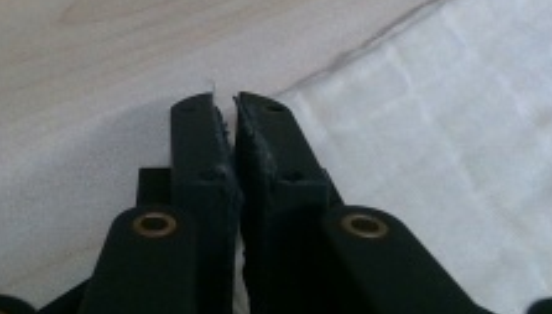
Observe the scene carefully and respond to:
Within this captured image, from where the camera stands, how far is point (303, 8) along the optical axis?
5.17 inches

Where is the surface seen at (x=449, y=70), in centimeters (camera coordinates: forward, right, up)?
(13.5, 4.0, 2.1)

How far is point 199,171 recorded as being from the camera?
78 mm

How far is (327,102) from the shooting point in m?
0.126

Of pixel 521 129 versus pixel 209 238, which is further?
pixel 521 129

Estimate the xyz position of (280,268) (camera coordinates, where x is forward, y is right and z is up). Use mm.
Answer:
(81, 0, -16)

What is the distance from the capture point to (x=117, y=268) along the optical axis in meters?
0.064

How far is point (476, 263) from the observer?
0.403 feet

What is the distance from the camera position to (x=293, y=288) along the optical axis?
83 millimetres

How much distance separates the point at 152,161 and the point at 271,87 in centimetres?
3.2

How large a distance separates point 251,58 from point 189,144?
0.046 metres

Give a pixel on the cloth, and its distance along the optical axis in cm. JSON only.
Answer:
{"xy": [545, 157], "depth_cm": 13.4}

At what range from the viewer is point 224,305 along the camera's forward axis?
0.082 meters

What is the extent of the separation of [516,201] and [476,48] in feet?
0.122

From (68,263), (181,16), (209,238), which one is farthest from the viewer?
(181,16)

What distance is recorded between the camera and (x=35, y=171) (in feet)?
0.349
